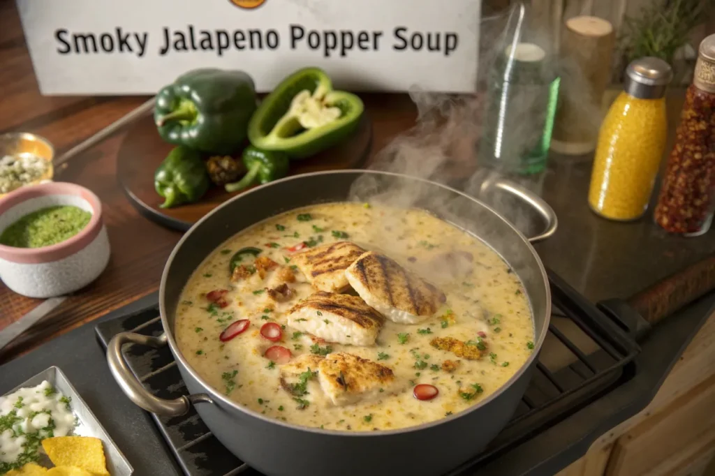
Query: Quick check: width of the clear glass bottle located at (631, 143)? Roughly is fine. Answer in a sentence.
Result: The width of the clear glass bottle located at (631, 143) is 6 centimeters.
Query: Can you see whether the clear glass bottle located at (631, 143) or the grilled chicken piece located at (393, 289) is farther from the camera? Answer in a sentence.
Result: Between the clear glass bottle located at (631, 143) and the grilled chicken piece located at (393, 289), the one lying at greater depth is the clear glass bottle.
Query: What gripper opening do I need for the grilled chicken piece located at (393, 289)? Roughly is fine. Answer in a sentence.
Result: From the image, the width of the grilled chicken piece located at (393, 289) is estimated at 4 centimeters.
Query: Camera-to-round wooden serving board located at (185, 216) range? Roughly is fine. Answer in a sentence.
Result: Seen from the camera, the round wooden serving board located at (185, 216) lies at a depth of 98 centimeters.
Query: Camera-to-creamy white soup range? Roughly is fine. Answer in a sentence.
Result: The creamy white soup has a depth from the camera of 77 centimeters.
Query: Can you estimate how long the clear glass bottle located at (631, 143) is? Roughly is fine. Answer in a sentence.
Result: At its longest, the clear glass bottle located at (631, 143) measures roughly 14 centimeters.
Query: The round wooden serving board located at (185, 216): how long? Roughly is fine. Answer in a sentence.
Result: The estimated length of the round wooden serving board located at (185, 216) is 24 centimeters.
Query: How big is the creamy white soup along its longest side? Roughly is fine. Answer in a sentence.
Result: The longest visible dimension of the creamy white soup is 26 centimeters.
